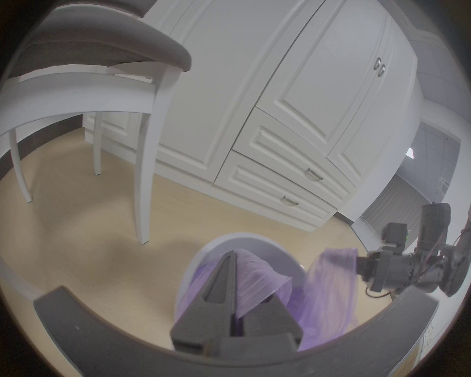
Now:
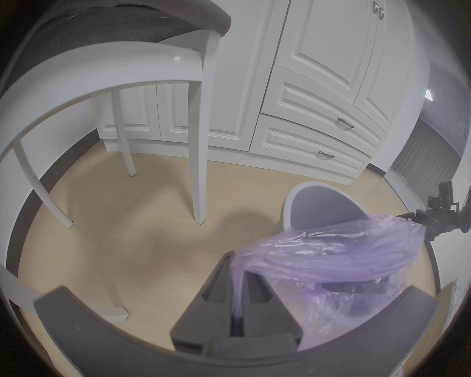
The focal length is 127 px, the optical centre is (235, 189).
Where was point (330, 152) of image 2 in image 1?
[295, 199]
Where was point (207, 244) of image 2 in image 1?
[142, 266]
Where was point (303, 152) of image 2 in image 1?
[267, 195]
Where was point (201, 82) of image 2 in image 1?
[150, 115]
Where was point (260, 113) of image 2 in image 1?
[231, 150]
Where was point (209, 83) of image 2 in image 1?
[160, 116]
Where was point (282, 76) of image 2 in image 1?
[260, 119]
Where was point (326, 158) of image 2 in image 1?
[290, 204]
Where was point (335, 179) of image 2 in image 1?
[297, 224]
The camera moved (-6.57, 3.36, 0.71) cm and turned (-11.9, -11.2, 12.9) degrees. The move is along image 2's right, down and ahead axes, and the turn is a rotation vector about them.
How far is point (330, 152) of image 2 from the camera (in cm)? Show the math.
Match in image 1: (295, 199)
Lens distortion: too large to triangulate
Estimated depth ≈ 54.8 cm
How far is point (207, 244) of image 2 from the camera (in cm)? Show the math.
Match in image 1: (142, 266)
Lens distortion: too large to triangulate
Estimated depth ≈ 32.8 cm
